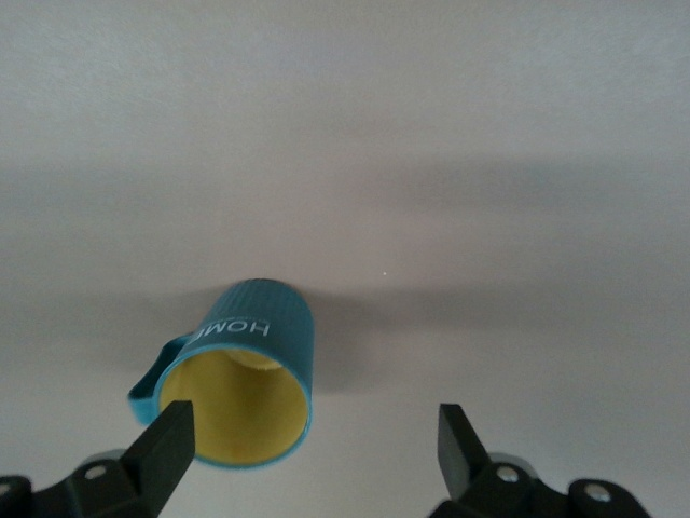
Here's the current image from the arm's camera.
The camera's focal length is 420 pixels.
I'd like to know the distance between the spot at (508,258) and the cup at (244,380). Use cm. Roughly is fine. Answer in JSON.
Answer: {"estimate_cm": 21}
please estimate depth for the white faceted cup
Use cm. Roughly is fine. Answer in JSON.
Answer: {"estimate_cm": null}
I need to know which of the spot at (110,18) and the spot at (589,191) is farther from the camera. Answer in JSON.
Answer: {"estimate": "spot at (589,191)"}
